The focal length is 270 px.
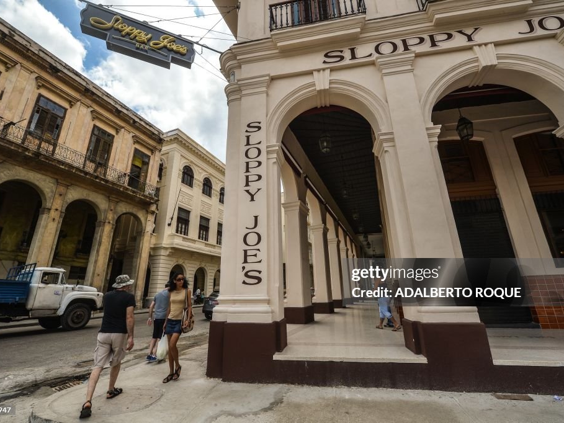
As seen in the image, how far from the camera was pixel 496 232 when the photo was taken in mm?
6383

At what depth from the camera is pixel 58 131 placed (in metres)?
14.3

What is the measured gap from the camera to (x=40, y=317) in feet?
29.9

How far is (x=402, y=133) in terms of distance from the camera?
177 inches

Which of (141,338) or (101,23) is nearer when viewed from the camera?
(101,23)

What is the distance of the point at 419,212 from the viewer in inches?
161

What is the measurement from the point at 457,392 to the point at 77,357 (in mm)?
7172

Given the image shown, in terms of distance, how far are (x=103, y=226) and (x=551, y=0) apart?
1932cm

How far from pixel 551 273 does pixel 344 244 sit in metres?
9.63

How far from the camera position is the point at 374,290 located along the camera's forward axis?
6250mm

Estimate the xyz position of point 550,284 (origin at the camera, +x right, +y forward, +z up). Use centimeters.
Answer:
(533, 533, -146)

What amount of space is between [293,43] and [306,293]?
6404 millimetres

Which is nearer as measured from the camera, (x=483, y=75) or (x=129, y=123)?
(x=483, y=75)

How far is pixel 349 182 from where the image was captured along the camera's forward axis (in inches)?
436

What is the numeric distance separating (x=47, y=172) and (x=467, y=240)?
17844 millimetres

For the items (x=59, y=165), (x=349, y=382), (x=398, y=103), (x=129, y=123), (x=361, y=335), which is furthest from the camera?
(x=129, y=123)

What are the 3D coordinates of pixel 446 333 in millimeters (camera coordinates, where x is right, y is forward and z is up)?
(2179, 3551, -1622)

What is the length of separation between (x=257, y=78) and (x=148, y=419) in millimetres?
5582

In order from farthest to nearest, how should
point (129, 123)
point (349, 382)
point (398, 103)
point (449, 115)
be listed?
point (129, 123) → point (449, 115) → point (398, 103) → point (349, 382)

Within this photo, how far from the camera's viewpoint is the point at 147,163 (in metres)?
19.3

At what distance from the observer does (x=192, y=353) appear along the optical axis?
5631 millimetres

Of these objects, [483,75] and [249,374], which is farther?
[483,75]

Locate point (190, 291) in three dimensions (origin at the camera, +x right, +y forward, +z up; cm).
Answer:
(-152, 443, -133)
